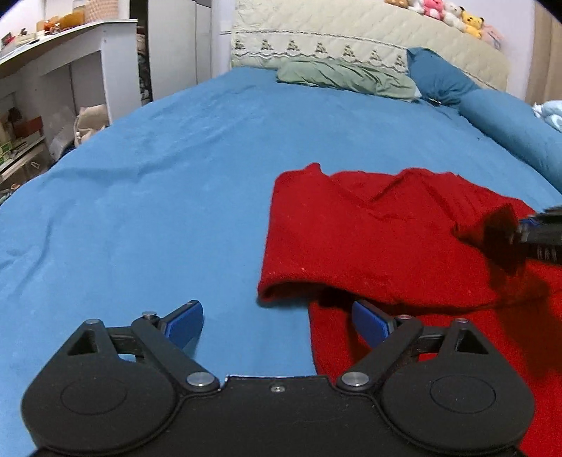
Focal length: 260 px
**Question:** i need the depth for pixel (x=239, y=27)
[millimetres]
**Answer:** 1070 millimetres.

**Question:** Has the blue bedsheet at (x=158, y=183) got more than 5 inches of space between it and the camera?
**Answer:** Yes.

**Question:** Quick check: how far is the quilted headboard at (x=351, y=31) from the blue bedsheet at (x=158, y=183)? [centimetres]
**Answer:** 140.4 centimetres.

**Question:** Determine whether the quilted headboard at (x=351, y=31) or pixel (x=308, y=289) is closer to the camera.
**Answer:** Pixel (x=308, y=289).

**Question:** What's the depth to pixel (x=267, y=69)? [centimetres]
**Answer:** 119.4 centimetres.

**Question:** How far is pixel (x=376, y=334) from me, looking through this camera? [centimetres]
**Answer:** 10.9 centimetres.

